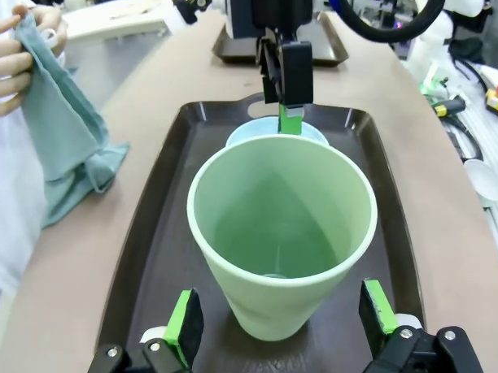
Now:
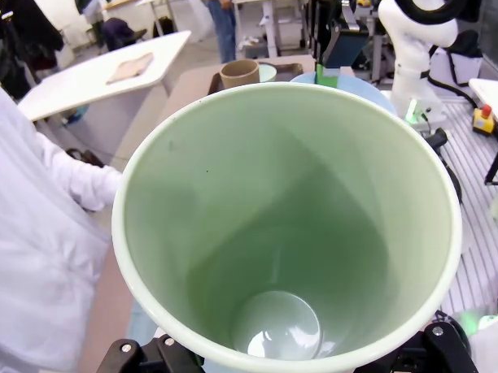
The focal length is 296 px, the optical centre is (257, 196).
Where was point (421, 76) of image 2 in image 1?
[444, 43]
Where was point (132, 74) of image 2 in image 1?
[139, 11]
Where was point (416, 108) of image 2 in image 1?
[435, 74]
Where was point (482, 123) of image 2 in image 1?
[496, 102]
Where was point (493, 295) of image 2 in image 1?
out of view
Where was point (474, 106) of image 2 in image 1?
[485, 89]
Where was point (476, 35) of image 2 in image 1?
[481, 44]
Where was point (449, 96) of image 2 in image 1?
[461, 78]
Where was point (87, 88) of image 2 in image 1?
[88, 23]
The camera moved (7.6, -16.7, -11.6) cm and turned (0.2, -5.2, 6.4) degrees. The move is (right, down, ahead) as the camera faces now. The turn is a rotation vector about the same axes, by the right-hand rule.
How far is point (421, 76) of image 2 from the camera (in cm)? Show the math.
Same point in image 1: (444, 43)
Lens distortion: too large to triangulate
Depth by eye ~ 76.2 cm
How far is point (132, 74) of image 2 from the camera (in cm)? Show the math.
Same point in image 1: (139, 11)
Lens distortion: too large to triangulate
Depth by eye ~ 114.6 cm
